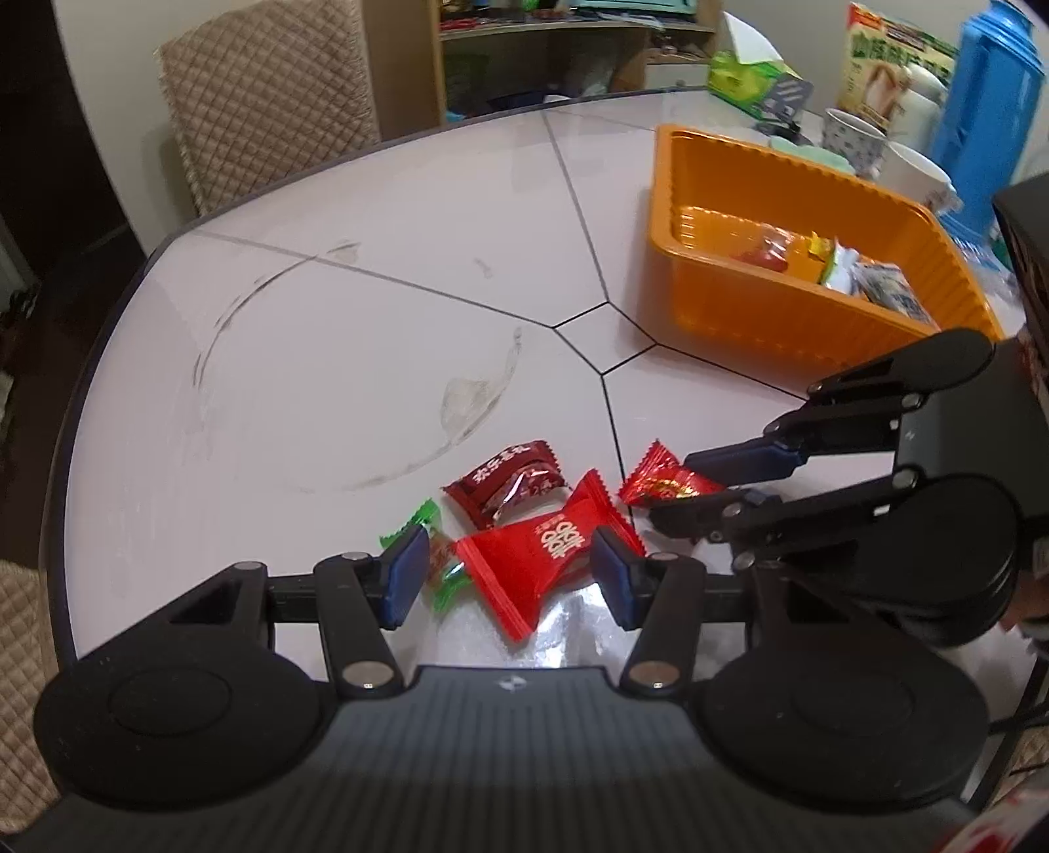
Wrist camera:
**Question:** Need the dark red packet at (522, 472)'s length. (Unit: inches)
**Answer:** 1.9 in

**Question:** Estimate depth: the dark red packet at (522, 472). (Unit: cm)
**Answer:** 21.4 cm

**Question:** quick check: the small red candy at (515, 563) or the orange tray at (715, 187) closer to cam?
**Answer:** the small red candy

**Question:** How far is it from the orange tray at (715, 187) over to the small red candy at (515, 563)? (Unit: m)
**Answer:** 0.348 m

